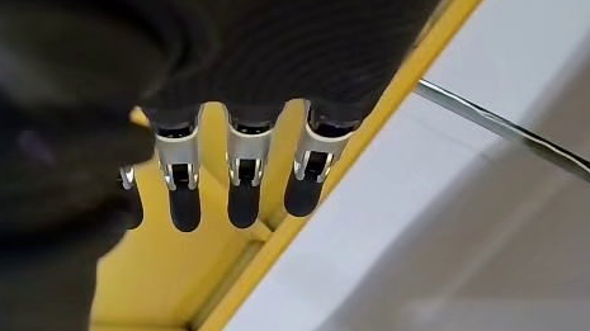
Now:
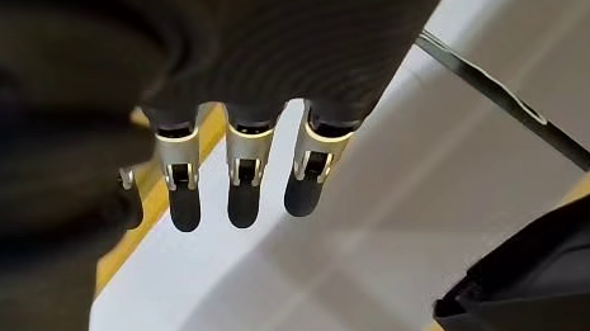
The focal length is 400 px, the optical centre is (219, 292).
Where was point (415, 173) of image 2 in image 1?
[492, 243]
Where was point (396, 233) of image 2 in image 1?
[478, 303]
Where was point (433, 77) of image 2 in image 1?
[501, 155]
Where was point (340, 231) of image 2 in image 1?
[417, 301]
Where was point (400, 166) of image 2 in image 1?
[475, 237]
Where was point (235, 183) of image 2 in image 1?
on the gripper
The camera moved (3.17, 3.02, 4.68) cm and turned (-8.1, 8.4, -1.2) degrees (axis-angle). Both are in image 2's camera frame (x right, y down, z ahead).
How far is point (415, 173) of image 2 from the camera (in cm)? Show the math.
Match in image 1: (492, 243)
Lens distortion: small
Corrected for the turn = (492, 243) rotated by (8.1, -8.4, 1.2) degrees = (420, 196)
Disparity in y = 196 - 173 = 23 px
Pixels from centre = 196 - 292 = -96 px
Depth = (focal length * move down - pixels from centre * move ahead) / disparity = (400 * 3.02 - (-96) * 4.68) / 23 = (1208 - (-449.28)) / 23 = 1657.28 / 23 = 72.1 cm
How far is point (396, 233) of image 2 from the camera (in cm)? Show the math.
Match in image 1: (478, 303)
Lens distortion: small
Corrected for the turn = (478, 303) rotated by (8.1, -8.4, 1.2) degrees = (403, 252)
Disparity in y = 252 - 233 = 19 px
Pixels from centre = 252 - 292 = -40 px
Depth = (focal length * move down - pixels from centre * move ahead) / disparity = (400 * 3.02 - (-40) * 4.68) / 19 = (1208 - (-187.2)) / 19 = 1395.2 / 19 = 73.4 cm
